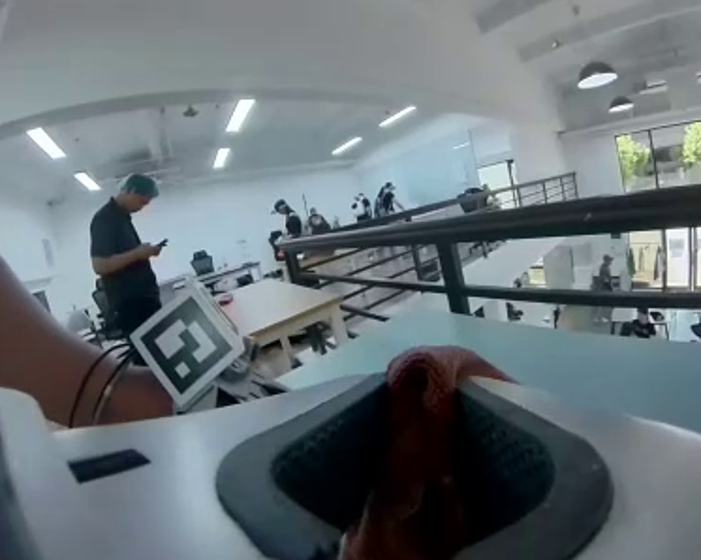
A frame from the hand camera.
the spot at 448,264 compared to the spot at 431,341, nearer: the spot at 431,341
depth reading for the spot at 224,23: 164.5 cm
depth to the spot at 393,346: 70.9 cm
depth of the spot at 339,6: 206.6 cm
front-most of the spot at 435,38, the spot at 483,346: the spot at 483,346
